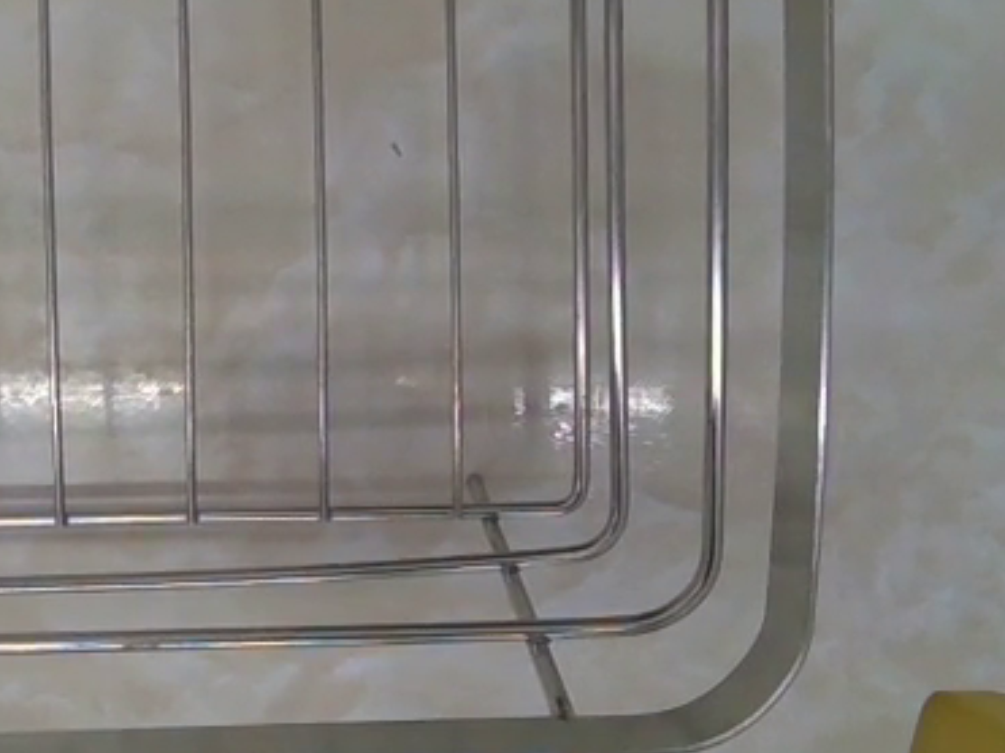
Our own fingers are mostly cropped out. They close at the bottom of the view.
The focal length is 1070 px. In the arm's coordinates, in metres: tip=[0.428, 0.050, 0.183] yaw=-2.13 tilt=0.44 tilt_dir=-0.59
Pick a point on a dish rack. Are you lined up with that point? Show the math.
Dish rack: at (789, 226)
Going straight down, the gripper lands at: (371, 476)
Gap right in the picture ~ 0.063 m
Gap up in the picture ~ 0.051 m
Picture right, in the arm's axes = (cos(yaw), sin(yaw)) = (cos(-2.13), sin(-2.13)) = (-0.531, -0.848)
Picture up, in the arm's axes = (-sin(yaw), cos(yaw)) = (0.848, -0.531)
Move = gap right * picture right + gap up * picture up = 0.063 * (-0.531, -0.848) + 0.051 * (0.848, -0.531) = (0.010, -0.081) m
New position = tip + move = (0.428, 0.050) + (0.010, -0.081) = (0.438, -0.031) m
Distance to move = sqrt(0.010**2 + (-0.081)**2) = 0.082 m
Lined up (within 0.02 m)? 0.082 >= 0.02, so no
